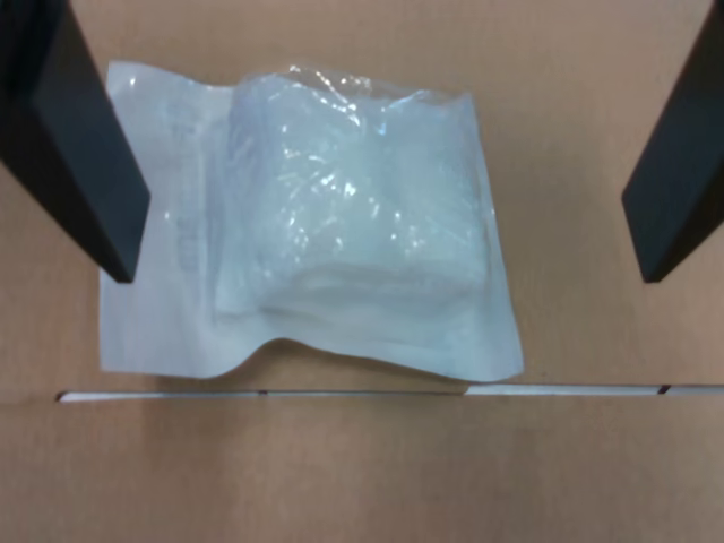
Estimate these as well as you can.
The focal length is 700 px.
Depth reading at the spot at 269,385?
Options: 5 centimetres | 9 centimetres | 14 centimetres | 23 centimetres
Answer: 14 centimetres
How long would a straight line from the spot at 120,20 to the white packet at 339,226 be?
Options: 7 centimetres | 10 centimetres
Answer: 10 centimetres
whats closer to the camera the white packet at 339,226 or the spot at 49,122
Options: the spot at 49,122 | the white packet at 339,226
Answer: the spot at 49,122
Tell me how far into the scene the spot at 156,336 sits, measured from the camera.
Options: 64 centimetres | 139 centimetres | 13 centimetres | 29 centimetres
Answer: 13 centimetres
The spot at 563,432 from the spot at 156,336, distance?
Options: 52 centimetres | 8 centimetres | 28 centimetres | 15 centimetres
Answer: 8 centimetres
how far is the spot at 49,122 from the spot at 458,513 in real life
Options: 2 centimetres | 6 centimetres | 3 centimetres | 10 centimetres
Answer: 10 centimetres
